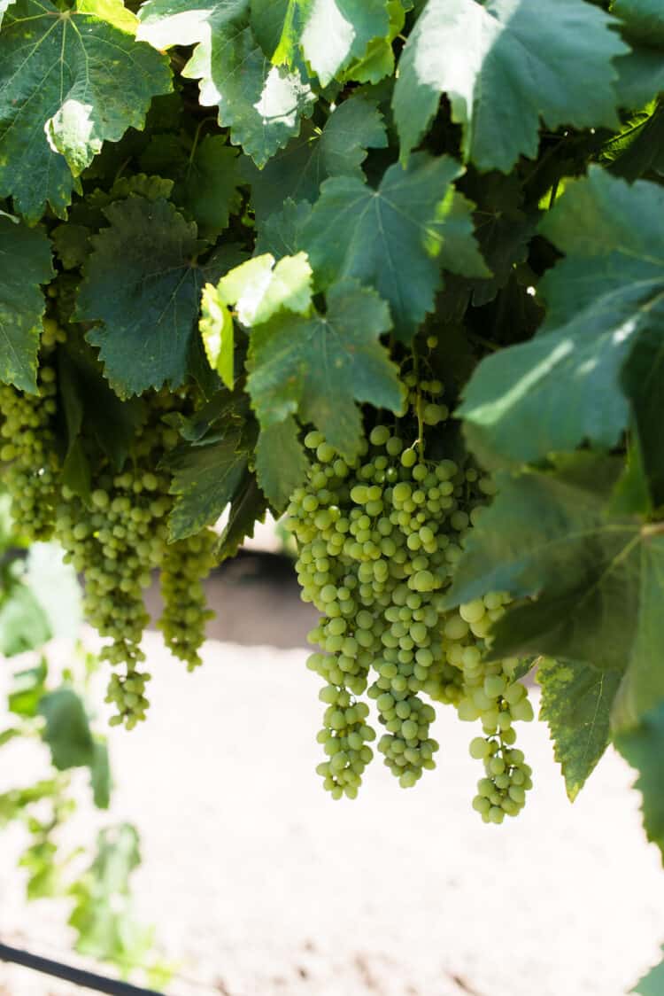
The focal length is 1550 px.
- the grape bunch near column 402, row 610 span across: 4.3 in.
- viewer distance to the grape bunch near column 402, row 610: 33.6 in.
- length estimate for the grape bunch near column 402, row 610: 9.0 in.
